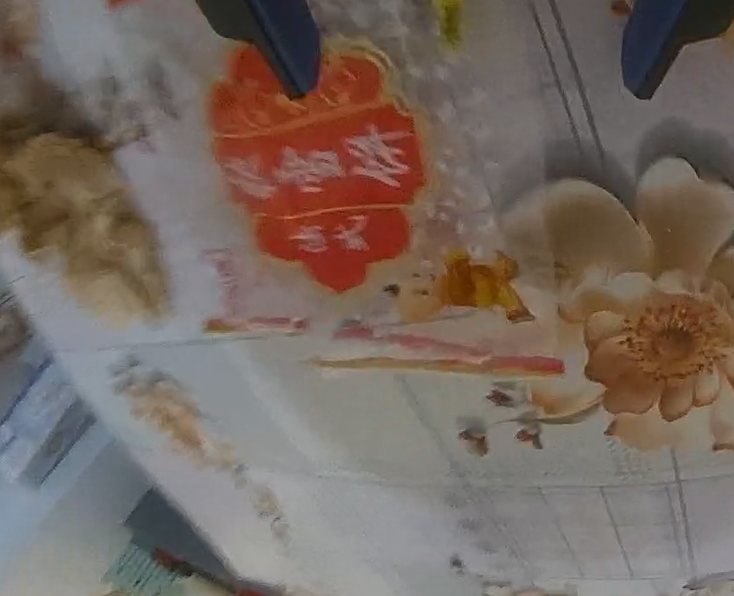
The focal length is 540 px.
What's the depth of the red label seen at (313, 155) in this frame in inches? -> 6.6 inches.
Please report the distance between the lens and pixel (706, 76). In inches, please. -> 4.0 inches.
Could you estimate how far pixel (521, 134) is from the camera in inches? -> 5.2 inches.
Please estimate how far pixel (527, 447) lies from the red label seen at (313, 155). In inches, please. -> 5.5 inches.
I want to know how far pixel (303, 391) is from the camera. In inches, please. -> 9.8 inches.
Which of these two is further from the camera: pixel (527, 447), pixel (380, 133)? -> Pixel (527, 447).
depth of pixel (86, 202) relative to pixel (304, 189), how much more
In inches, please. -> 1.9 inches.
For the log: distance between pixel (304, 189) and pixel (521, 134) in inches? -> 3.0 inches.
